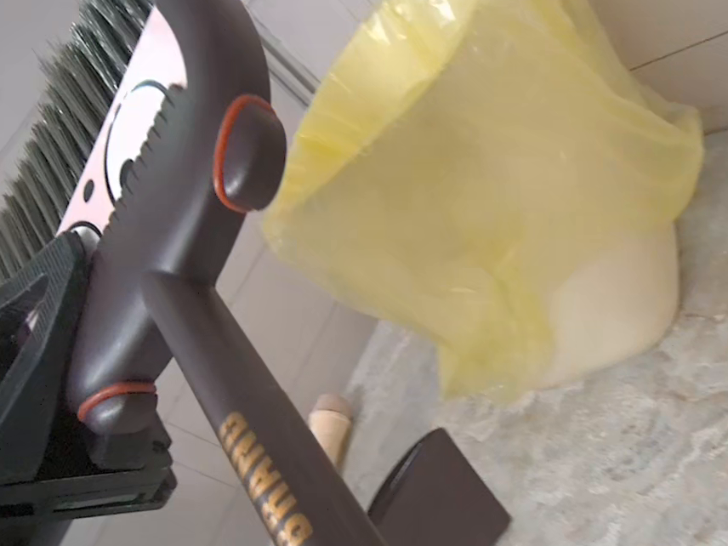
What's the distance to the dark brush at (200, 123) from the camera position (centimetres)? 22.0 centimetres from the camera.
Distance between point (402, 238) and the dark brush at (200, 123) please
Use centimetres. Best guess: 16.6 centimetres.
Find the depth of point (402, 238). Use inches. 14.3 inches, roughly.
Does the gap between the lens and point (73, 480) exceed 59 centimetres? No.
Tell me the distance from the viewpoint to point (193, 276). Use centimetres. Looks like 22.3 centimetres.
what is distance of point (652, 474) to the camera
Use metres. About 0.361 metres from the camera.
